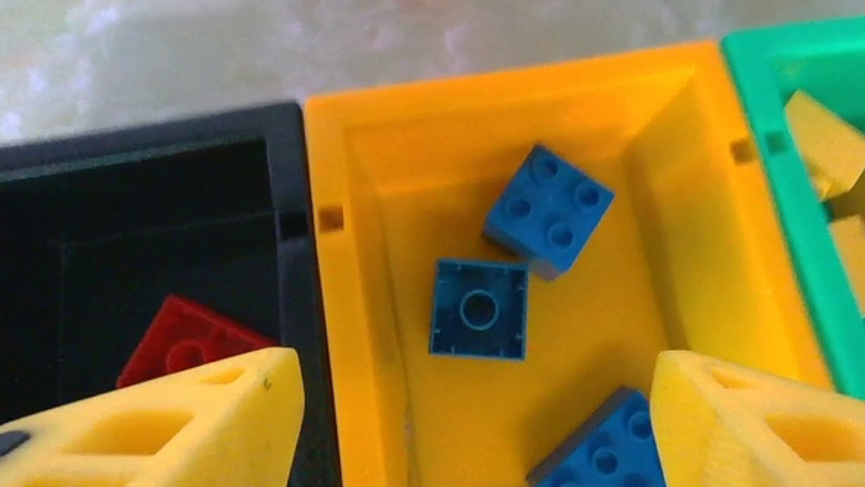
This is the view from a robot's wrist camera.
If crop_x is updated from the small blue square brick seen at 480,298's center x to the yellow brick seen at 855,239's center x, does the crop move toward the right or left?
Right.
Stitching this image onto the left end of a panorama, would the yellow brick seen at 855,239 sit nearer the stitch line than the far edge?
Yes.
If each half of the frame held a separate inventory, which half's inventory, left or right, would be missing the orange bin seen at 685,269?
Left.
